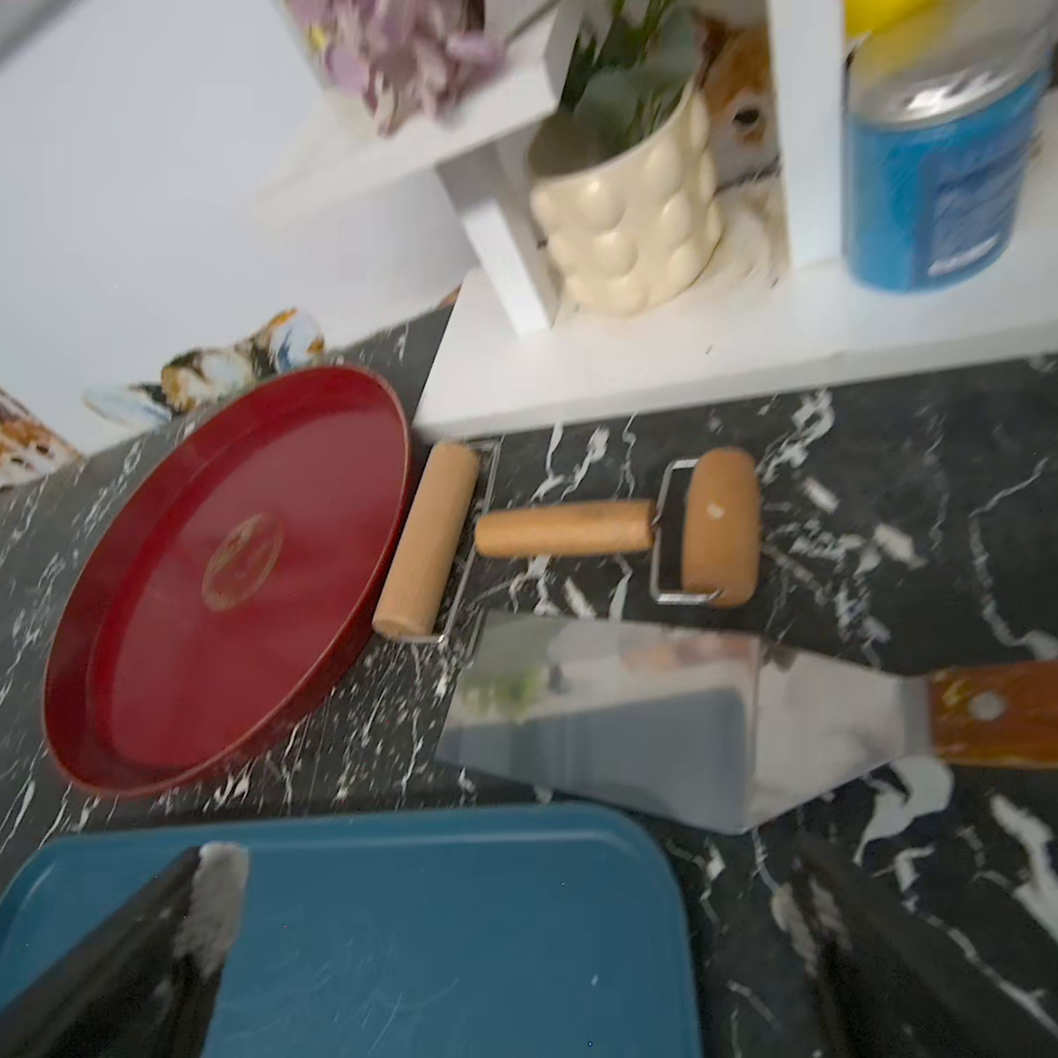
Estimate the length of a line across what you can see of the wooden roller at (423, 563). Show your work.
Physical size ≈ 11.2 cm
Edges: (398, 638), (463, 446)
Size in pixels = √((463 − 398)² + (638 − 446)²) = 203 px
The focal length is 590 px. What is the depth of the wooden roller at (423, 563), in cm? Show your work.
Depth = focal length × physical size / size in pixels = 590 × 11.2 / 203 = 32.6 cm
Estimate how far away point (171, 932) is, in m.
0.08
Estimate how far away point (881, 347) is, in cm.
26.8
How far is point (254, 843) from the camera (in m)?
0.29
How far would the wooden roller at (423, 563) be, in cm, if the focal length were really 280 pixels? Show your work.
Depth = focal length × physical size / size in pixels = 280 × 11.2 / 203 = 15.4 cm
